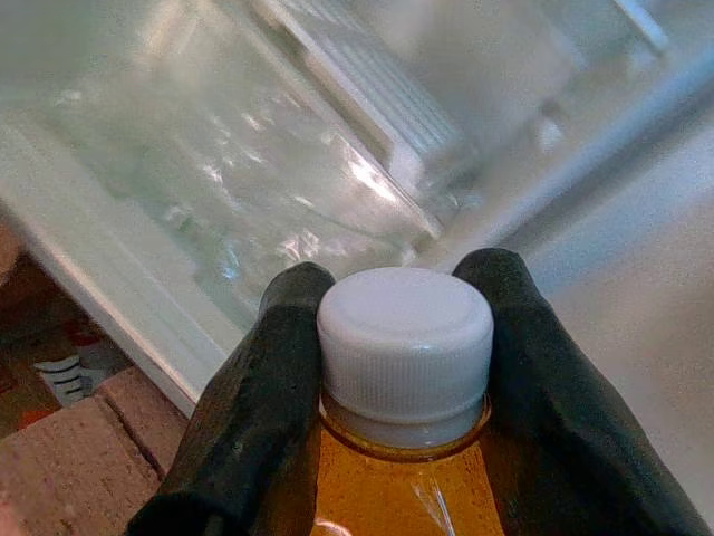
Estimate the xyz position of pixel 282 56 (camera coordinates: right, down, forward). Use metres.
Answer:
(-0.049, -0.143, 0.307)

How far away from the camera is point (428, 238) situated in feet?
1.01

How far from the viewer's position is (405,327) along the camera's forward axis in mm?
66

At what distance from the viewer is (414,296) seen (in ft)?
0.24

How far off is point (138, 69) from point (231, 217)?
146 millimetres

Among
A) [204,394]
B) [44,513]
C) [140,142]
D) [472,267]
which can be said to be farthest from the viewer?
[140,142]

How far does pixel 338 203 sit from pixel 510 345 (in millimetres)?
272

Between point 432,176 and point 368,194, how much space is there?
5.1cm

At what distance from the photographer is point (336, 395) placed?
0.225ft

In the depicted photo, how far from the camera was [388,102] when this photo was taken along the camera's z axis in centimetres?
29.1

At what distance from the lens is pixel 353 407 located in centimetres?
6.7

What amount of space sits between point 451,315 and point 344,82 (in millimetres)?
251

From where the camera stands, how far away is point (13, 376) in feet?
1.55

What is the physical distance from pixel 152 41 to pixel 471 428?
1.314ft

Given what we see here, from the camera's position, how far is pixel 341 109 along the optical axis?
298 mm

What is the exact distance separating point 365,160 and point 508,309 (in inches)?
9.78

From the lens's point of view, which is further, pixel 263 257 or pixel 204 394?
pixel 263 257

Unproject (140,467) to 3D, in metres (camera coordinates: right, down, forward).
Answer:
(-0.155, 0.148, 0.321)

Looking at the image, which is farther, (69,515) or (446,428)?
(69,515)

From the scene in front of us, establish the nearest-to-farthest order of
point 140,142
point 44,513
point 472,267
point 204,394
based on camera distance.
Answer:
point 204,394 → point 472,267 → point 44,513 → point 140,142

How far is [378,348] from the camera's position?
63mm

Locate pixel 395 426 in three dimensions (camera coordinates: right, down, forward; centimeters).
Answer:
(0.6, 2.4, 6.7)

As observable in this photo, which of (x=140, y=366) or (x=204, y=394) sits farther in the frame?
(x=140, y=366)
